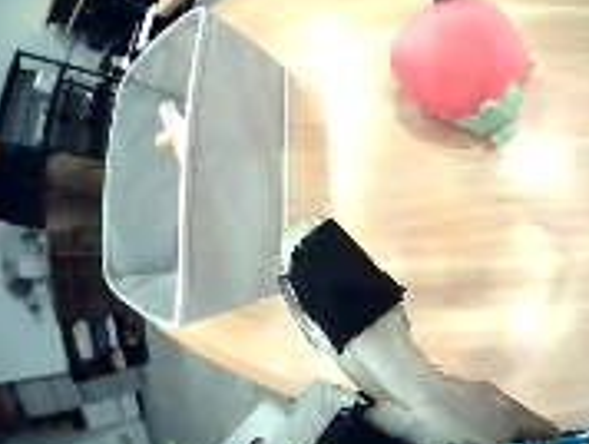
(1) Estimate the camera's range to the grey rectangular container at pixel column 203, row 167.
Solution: Maybe 21.4 cm.
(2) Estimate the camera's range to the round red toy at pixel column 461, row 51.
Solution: Maybe 13.8 cm.
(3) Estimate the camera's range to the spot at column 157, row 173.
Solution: Maybe 38.8 cm.
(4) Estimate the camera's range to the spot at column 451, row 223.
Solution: Maybe 22.9 cm.
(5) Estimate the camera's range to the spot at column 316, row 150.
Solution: Maybe 31.1 cm.
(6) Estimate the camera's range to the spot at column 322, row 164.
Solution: Maybe 30.6 cm.
